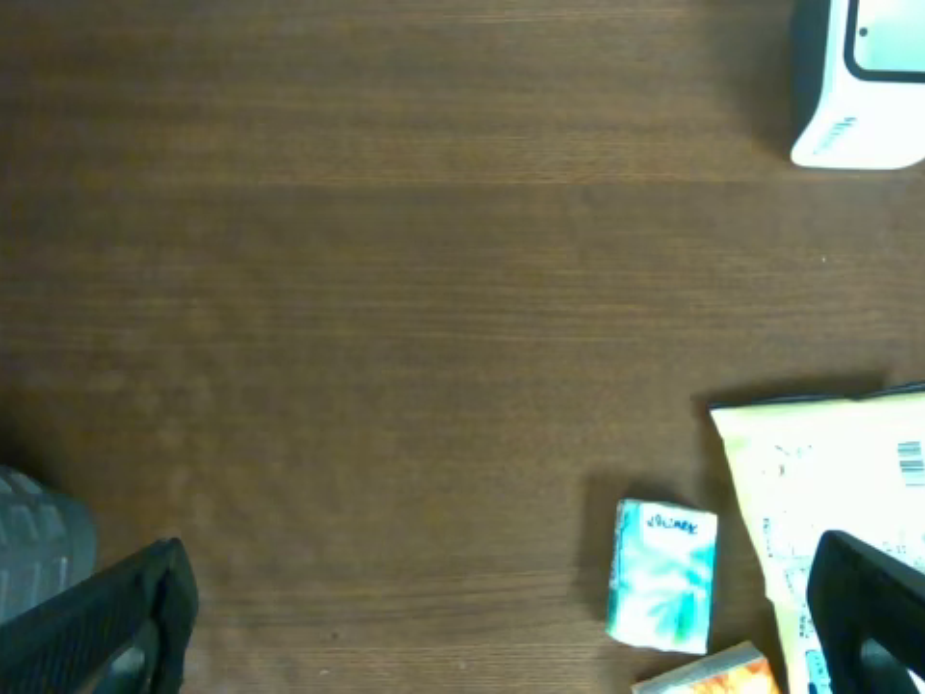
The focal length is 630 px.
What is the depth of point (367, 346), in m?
0.390
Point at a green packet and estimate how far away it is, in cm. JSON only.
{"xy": [661, 587], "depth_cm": 34.0}
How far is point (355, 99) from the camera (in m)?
0.419
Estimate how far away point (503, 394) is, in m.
0.386
